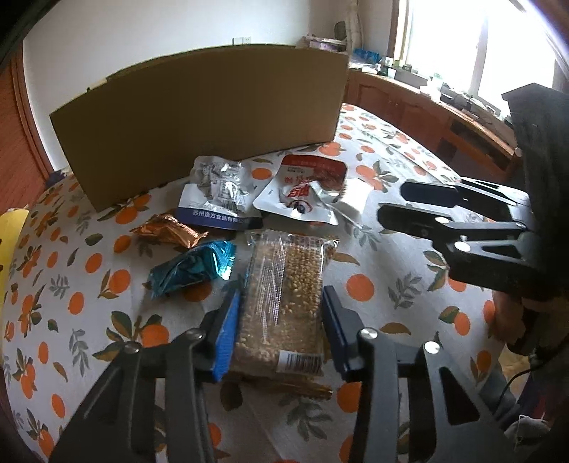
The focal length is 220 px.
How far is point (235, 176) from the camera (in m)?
0.192
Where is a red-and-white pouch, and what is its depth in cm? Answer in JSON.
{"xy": [302, 189], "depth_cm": 17.5}
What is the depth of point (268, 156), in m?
0.238
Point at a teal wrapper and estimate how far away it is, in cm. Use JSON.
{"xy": [192, 267], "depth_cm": 12.2}
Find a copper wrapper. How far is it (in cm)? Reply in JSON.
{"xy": [171, 232], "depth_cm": 13.9}
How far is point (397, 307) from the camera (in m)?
0.131
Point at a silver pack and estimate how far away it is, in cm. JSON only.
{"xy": [221, 192], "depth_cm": 16.6}
